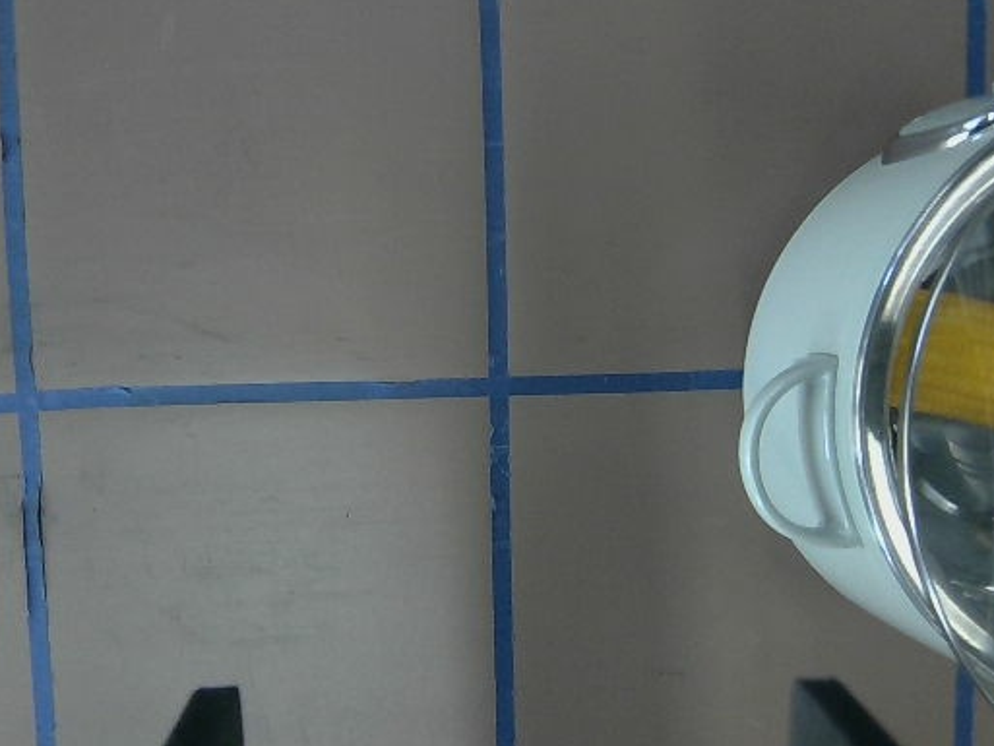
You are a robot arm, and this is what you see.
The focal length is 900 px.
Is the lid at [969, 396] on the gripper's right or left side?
Right
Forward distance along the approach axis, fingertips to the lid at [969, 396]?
0.213 metres
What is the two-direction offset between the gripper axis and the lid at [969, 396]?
Right: 0.207 metres; up: 0.029 metres
